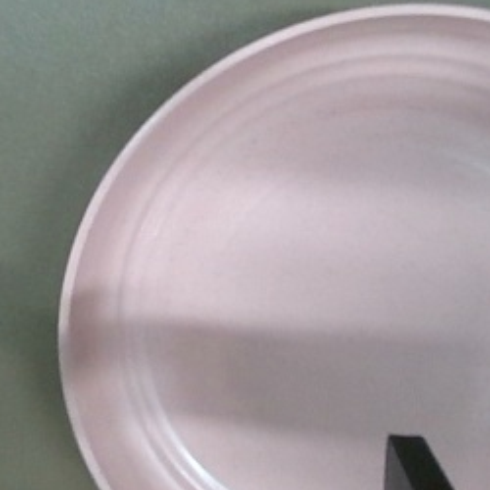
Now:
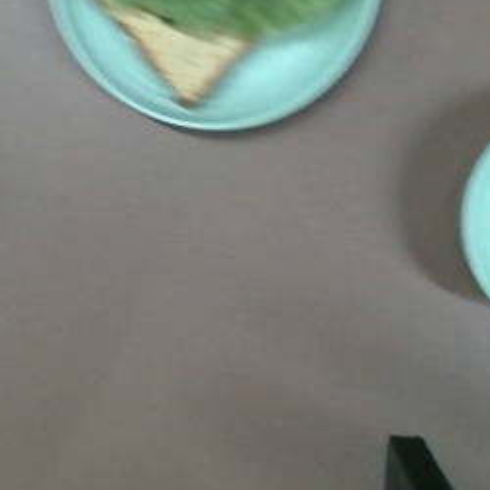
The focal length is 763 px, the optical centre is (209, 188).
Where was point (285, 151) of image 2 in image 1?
out of view
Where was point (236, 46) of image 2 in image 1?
out of view
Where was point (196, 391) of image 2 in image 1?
out of view
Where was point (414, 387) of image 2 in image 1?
out of view
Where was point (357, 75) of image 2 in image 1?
out of view
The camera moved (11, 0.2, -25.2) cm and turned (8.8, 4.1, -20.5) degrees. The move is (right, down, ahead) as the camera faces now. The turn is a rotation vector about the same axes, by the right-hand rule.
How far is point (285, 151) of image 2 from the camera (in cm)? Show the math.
Match in image 1: out of view, so can't triangulate
Depth ≈ 48.1 cm
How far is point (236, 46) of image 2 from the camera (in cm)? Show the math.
Match in image 1: out of view, so can't triangulate
Depth ≈ 45.7 cm
